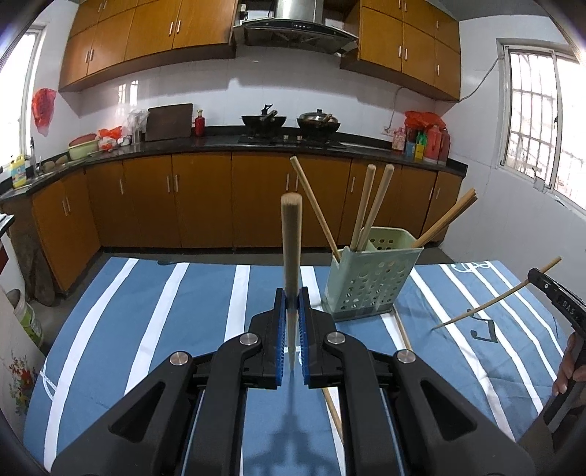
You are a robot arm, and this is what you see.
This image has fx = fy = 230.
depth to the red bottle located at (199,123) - 1.55 meters
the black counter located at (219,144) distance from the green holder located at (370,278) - 1.27 meters
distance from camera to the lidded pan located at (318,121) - 1.43 meters
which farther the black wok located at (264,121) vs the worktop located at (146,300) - the black wok
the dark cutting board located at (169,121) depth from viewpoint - 1.49 meters
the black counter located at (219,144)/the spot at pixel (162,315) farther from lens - the black counter located at (219,144)
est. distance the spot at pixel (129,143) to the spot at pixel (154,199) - 0.77 meters
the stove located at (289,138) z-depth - 1.48 meters
